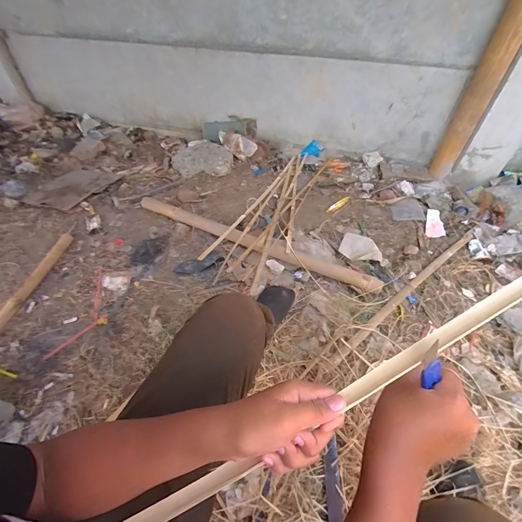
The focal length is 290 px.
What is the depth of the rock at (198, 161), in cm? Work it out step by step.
Opposite edges: (170, 160), (233, 157)
Real size ≈ 30.6 cm
Size in pixels = √((233 - 170)² + (160 - 157)²) = 63 px
Distance = focal length · real size / size in pixels = 290 · 30.6 / 63 = 140.9 cm
